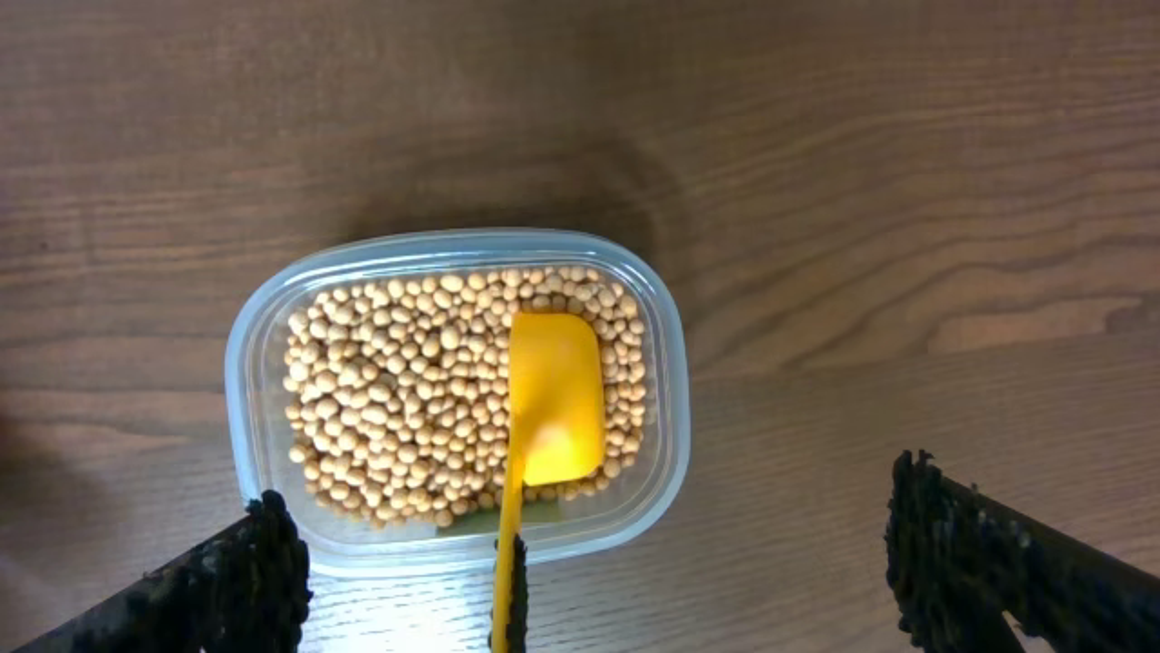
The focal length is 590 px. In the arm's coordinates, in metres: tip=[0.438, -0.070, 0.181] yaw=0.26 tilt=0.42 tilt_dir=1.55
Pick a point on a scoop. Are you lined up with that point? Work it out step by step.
Scoop: at (553, 363)
Going straight down, the gripper lands at: (535, 415)
Error right in the picture ~ 0.007 m
Error up in the picture ~ 0.018 m
Picture right, in the arm's axes = (cos(yaw), sin(yaw)) = (cos(0.26), sin(0.26)) = (0.966, 0.257)
Picture up, in the arm's axes = (-sin(yaw), cos(yaw)) = (-0.257, 0.966)
Move = error right * picture right + error up * picture up = 0.007 * (0.966, 0.257) + 0.018 * (-0.257, 0.966) = (0.002, 0.019) m
Target = tip + move = (0.438, -0.070) + (0.002, 0.019) = (0.440, -0.051) m
Length of the move = sqrt(0.002**2 + 0.019**2) = 0.019 m
Lined up (within 0.02 m)? 0.019 < 0.02, so yes
